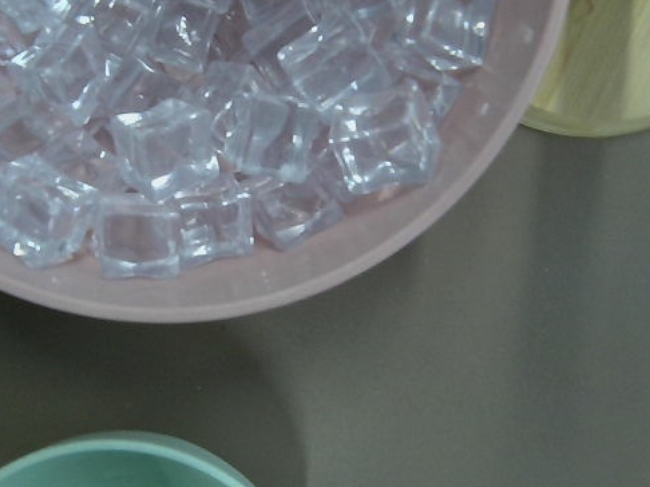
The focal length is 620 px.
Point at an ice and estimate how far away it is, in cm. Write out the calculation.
Location: (163, 143)
Endpoints: (122, 162), (210, 137)
Span in pixels = √((210 − 122)² + (162 − 137)²) = 91 px
Physical span ≈ 2.7 cm
Distance from the camera = focal length × physical span ÷ span in pixels = 620 × 2.7 ÷ 91 = 18.4 cm
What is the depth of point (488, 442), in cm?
25.4
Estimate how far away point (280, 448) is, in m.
0.253
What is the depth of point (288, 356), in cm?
25.1
